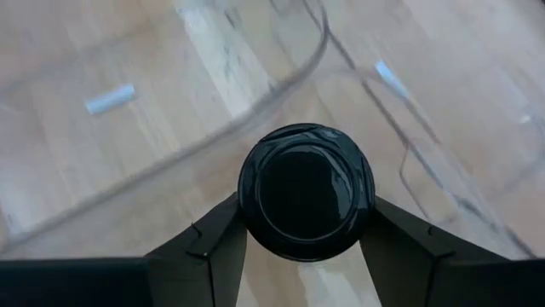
Estimate the camera's range to pixel <242, 110>.
Answer: About 22.0 centimetres.
What's the z-distance of pixel <112, 75> from the camera?
Answer: About 22.7 centimetres.
Pixel <242, 110> from pixel <338, 115>, distance?
Answer: About 7.7 centimetres.
How much distance separates the camera from pixel <127, 89>?
Answer: About 22.4 centimetres.
